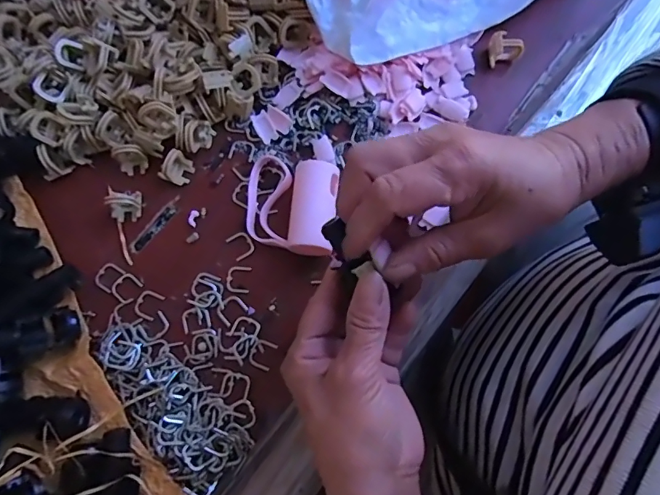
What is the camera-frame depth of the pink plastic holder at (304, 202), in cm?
32.4
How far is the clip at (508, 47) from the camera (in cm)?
35.4
